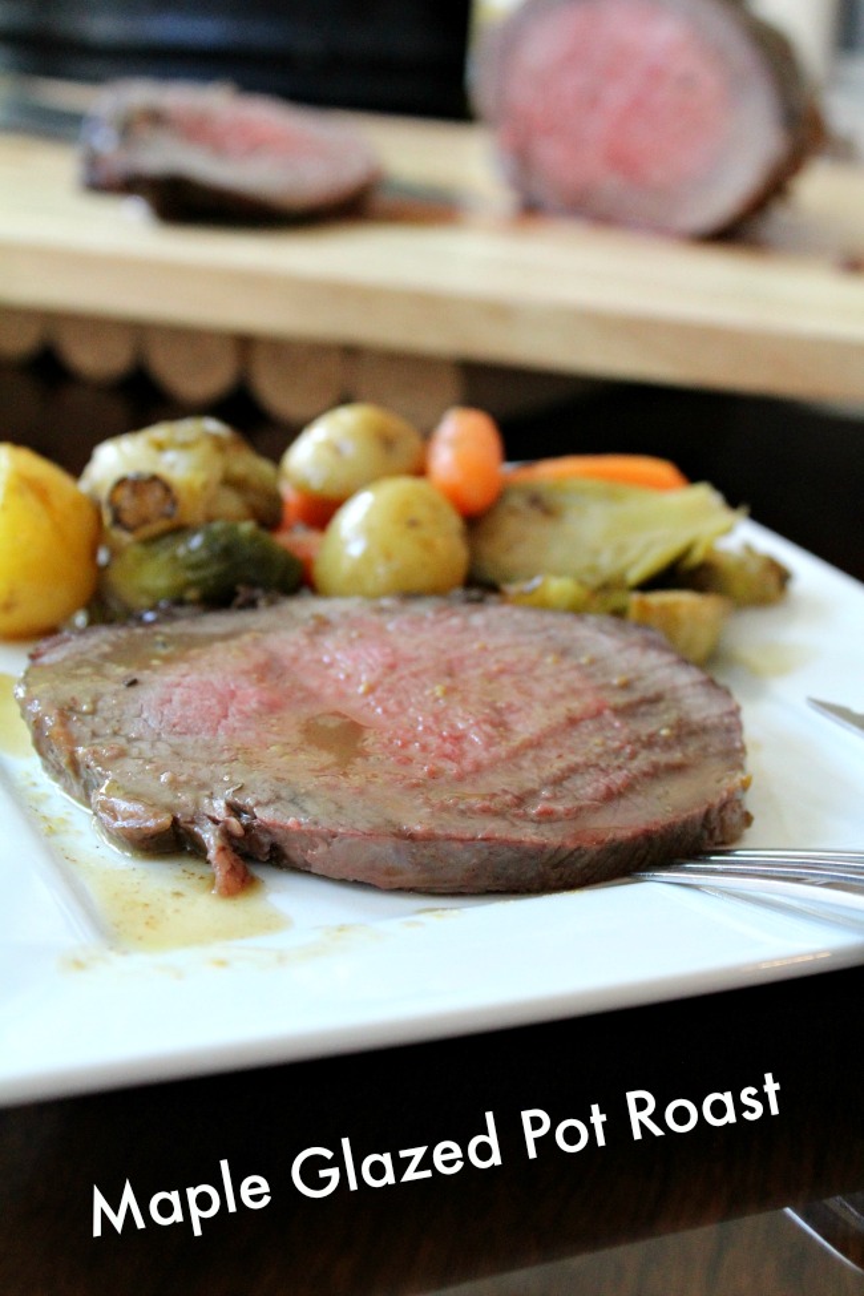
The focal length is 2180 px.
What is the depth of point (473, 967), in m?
0.331
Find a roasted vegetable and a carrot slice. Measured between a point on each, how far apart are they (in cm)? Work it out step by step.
Roasted vegetable: at (594, 532), depth ≈ 45.8 cm
Carrot slice: at (604, 471), depth ≈ 49.5 cm
Offset in the image plane ≈ 1.7 cm
Depth offset = 49.5 - 45.8 = 3.7 cm
Distance = √(offset in the image plane² + depth offset²) = √(1.7² + 3.7²) = 4.1 cm
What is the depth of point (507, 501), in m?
0.465
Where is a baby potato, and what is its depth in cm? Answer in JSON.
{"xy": [392, 542], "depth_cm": 43.8}
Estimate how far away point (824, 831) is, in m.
0.384
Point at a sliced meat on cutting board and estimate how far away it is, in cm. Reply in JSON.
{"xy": [222, 153], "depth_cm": 71.2}
